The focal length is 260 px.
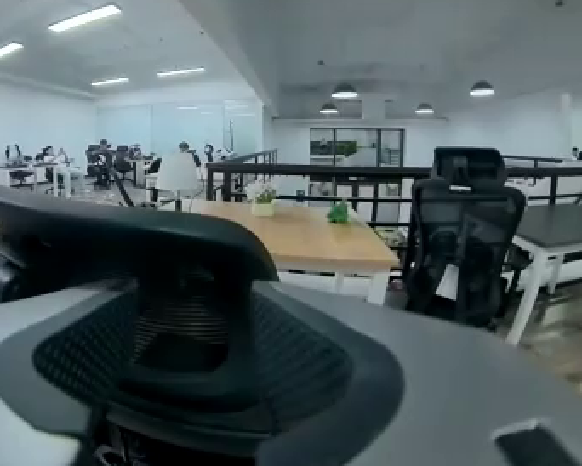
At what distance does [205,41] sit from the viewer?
13.790 feet

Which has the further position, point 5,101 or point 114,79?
point 114,79

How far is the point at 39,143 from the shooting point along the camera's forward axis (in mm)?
3916

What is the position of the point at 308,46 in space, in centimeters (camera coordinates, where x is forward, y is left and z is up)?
(453.3, -62.1, 372.9)

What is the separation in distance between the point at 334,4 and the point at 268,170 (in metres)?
3.298

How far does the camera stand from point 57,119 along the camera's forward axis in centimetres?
417.4

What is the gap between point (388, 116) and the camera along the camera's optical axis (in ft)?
20.151

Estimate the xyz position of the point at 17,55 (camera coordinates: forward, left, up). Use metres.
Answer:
(2.462, 5.712, 3.520)

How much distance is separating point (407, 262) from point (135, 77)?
636.0cm

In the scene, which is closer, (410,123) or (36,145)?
(36,145)

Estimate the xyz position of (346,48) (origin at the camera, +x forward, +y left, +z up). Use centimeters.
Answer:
(468.5, -143.6, 371.1)

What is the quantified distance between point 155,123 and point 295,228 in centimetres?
528.2

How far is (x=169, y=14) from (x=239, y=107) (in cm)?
258.4

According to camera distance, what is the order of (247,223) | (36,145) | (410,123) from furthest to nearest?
(410,123) > (36,145) > (247,223)

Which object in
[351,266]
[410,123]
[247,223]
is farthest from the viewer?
[410,123]

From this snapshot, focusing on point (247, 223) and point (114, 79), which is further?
point (114, 79)

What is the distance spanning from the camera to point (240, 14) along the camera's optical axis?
1.937 m

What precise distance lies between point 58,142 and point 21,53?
248.7 centimetres

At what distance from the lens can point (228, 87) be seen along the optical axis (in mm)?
5030

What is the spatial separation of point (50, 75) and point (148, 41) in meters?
2.827

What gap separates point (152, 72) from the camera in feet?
14.901

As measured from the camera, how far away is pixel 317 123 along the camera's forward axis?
6127mm

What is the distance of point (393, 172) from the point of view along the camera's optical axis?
189.4 cm
